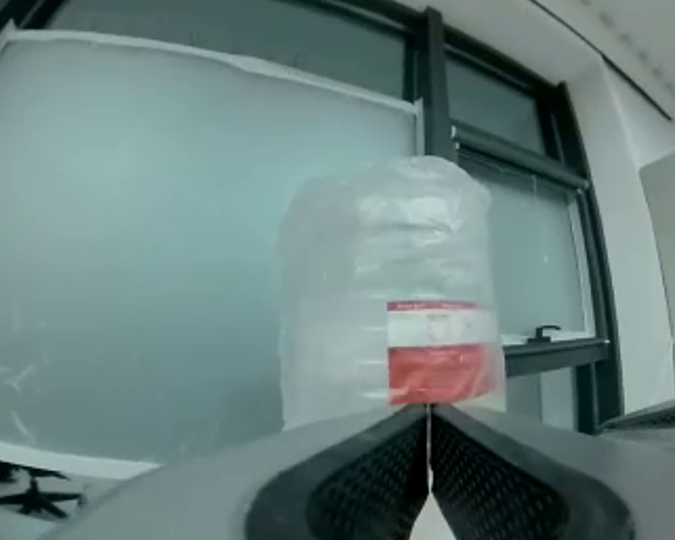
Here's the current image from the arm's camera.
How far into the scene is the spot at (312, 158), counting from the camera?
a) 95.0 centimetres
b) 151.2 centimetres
a)
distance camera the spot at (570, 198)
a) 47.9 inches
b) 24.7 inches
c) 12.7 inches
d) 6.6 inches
a)
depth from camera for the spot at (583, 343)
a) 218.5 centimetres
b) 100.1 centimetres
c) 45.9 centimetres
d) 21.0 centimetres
b)
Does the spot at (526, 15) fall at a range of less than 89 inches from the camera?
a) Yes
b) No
a)
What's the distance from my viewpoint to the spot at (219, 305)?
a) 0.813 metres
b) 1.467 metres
a)
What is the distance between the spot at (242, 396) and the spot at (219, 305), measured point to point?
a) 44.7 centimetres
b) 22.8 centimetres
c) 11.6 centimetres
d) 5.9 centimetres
b)
